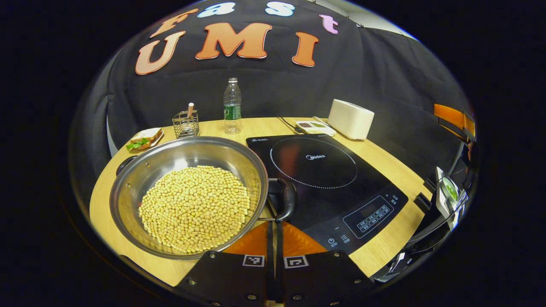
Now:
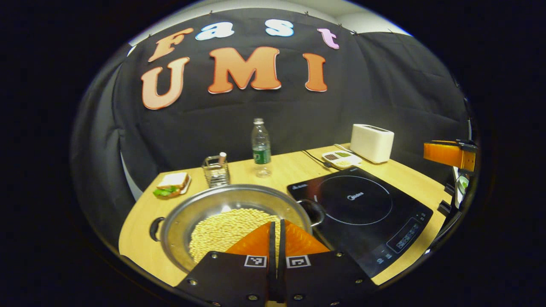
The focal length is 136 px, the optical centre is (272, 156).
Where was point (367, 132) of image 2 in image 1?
[345, 107]
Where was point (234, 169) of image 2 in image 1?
[206, 126]
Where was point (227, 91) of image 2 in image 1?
[213, 57]
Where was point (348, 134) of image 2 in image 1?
[329, 109]
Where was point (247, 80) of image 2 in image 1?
[234, 49]
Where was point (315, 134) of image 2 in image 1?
[294, 106]
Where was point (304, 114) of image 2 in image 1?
[286, 85]
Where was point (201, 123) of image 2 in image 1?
[184, 85]
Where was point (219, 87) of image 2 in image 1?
[205, 54]
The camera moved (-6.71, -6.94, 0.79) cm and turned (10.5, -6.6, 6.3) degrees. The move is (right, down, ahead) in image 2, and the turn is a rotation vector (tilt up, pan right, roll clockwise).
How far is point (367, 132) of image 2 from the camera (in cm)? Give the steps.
In image 1: (345, 107)
Lens distortion: too large to triangulate
Estimated depth: about 50.1 cm
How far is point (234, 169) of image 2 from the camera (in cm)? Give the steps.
In image 1: (206, 126)
Lens distortion: too large to triangulate
Estimated depth: about 55.9 cm
